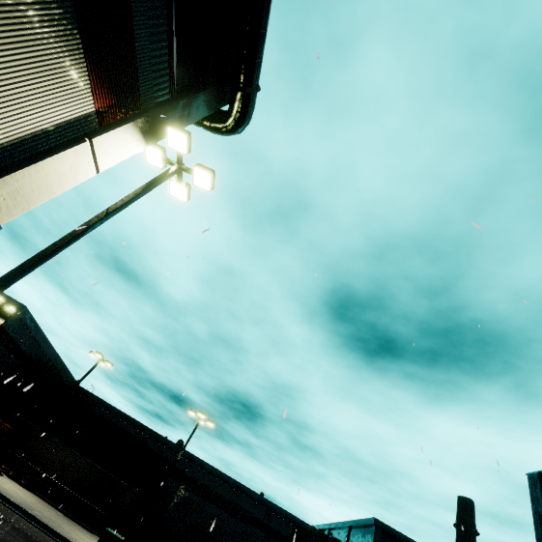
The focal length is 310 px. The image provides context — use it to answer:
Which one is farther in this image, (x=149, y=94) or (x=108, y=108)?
(x=149, y=94)

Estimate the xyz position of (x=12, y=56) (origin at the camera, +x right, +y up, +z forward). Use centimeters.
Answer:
(-441, 367, 526)

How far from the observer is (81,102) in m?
6.77

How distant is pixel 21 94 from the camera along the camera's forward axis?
566 cm

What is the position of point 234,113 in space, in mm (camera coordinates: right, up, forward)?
(-1381, 5981, 11563)

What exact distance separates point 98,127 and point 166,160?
2.45 meters

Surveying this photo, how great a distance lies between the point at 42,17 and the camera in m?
5.37

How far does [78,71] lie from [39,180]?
2.40m

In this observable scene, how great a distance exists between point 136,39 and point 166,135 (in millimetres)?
2342

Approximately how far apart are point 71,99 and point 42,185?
1.93m

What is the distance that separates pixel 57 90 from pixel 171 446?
50159 millimetres

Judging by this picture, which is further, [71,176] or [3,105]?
[71,176]

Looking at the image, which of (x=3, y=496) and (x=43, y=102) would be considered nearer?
(x=43, y=102)

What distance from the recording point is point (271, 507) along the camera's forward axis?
4358 centimetres

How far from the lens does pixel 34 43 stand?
215 inches

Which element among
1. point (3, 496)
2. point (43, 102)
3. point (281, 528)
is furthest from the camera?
point (281, 528)

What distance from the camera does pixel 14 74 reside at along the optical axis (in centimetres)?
542

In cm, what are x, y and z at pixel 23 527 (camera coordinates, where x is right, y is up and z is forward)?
(-1234, -1279, 1601)

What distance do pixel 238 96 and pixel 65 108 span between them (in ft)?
20.6

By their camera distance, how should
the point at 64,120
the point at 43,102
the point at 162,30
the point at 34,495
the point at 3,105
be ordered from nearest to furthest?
the point at 3,105
the point at 43,102
the point at 64,120
the point at 162,30
the point at 34,495

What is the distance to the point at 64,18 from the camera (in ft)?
18.7

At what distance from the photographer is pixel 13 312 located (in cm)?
3146

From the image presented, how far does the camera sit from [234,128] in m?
12.0
